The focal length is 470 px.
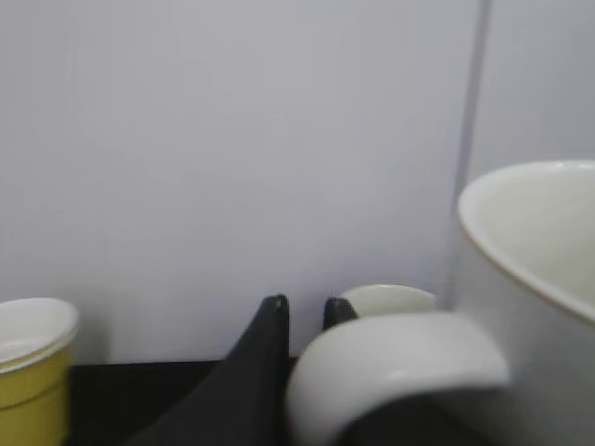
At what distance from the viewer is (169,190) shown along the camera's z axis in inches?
17.07

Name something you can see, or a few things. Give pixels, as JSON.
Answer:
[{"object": "yellow cup", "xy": [26, 365]}]

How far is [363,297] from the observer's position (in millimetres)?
352

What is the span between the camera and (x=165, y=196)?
1.427ft

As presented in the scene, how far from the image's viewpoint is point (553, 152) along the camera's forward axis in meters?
0.423

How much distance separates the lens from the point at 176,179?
43.1cm

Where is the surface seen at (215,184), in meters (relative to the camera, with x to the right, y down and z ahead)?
(-0.076, -0.036, 0.434)

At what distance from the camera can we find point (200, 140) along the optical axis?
420 millimetres

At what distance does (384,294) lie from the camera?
0.353 metres

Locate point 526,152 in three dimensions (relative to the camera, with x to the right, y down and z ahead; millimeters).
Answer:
(203, -62, 421)

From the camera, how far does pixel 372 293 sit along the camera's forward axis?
1.161 feet
